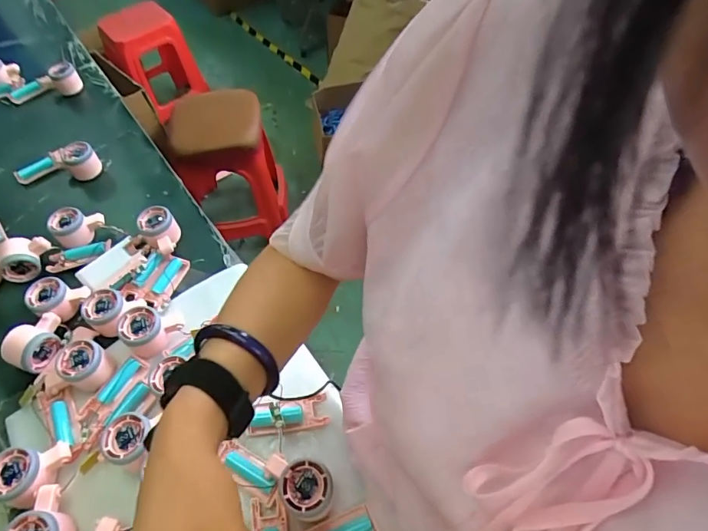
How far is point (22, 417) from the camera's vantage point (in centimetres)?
55.0

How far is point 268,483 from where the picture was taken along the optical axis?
0.496 meters

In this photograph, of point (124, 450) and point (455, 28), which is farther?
point (124, 450)

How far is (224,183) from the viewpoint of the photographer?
1.741 m

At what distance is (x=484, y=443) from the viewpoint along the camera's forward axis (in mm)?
237

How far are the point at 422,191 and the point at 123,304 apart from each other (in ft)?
1.719

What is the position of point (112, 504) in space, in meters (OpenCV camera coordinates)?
(-0.282, 0.280, 0.490)

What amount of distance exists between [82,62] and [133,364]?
2.886 feet

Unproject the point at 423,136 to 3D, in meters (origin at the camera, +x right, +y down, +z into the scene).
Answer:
(0.037, -0.070, 0.246)

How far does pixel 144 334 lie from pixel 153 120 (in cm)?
101.9

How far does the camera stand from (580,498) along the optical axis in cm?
21.9

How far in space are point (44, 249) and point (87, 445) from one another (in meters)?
0.345

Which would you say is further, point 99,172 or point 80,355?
point 99,172

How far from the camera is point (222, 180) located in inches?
68.81

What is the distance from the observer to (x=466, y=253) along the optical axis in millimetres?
247

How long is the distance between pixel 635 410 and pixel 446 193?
134mm

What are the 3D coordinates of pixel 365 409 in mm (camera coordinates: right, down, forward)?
(10, 141, 436)

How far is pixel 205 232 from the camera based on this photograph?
0.737 m

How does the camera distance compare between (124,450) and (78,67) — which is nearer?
(124,450)

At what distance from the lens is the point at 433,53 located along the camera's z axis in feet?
0.733

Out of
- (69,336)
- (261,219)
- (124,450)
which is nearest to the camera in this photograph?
(124,450)

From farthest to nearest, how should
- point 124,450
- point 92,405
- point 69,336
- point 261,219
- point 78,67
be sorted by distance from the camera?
point 261,219 → point 78,67 → point 69,336 → point 92,405 → point 124,450

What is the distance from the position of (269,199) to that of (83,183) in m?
0.704
